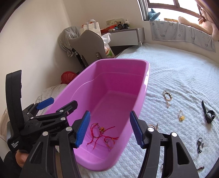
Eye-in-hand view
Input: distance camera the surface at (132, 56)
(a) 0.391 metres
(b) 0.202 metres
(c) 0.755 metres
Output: c
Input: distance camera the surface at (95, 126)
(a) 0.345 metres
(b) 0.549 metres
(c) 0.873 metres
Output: a
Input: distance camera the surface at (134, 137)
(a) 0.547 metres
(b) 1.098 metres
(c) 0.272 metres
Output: c
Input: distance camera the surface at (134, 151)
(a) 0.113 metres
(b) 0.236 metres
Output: b
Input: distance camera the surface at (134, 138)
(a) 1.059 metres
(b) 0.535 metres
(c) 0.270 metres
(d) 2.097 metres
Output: c
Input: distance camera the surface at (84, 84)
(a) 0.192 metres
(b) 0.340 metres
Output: b
